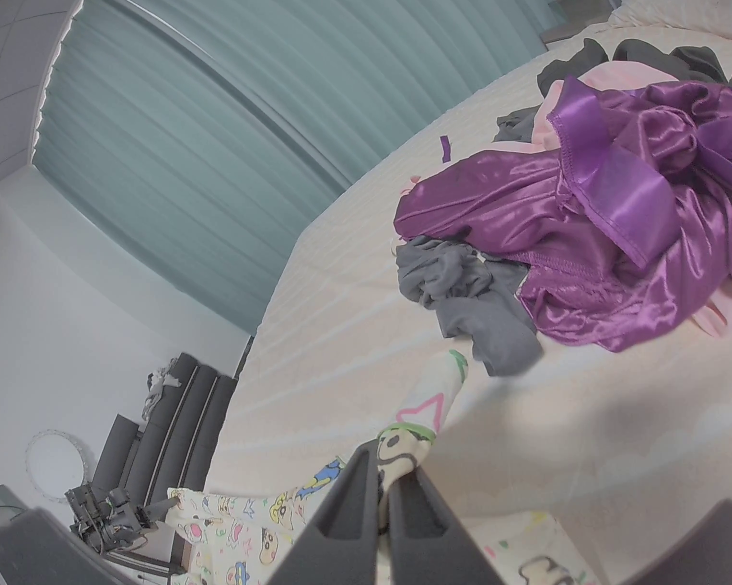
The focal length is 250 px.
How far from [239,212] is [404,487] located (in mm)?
1740

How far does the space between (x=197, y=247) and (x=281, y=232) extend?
690 mm

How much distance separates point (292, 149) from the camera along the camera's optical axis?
1.231 meters

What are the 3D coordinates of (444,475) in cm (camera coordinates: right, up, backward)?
(5.2, -12.2, -13.5)

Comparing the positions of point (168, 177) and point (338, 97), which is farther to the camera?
point (168, 177)

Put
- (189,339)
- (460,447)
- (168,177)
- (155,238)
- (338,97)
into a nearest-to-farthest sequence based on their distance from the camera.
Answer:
(460,447)
(338,97)
(168,177)
(155,238)
(189,339)

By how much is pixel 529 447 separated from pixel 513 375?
5.1 cm

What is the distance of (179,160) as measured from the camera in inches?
48.00

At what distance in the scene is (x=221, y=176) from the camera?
1320mm

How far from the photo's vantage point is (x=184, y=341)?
5.559 ft

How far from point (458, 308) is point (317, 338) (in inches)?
10.75

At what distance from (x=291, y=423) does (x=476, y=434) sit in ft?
0.813

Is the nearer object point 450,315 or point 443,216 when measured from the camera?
point 450,315

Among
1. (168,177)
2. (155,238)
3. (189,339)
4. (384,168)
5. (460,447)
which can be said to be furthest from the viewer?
(189,339)

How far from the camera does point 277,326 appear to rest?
0.591m

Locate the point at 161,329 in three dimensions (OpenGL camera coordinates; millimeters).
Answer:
(-1595, -255, -1591)

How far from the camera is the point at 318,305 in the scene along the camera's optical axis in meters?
0.473

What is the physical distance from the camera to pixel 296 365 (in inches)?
15.20

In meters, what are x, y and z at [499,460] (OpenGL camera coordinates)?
(0.082, -0.101, -0.119)

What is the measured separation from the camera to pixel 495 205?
0.623ft

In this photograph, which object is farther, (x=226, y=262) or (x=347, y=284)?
(x=226, y=262)

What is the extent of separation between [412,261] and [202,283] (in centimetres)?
210.3

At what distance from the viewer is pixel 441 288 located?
18.3 cm
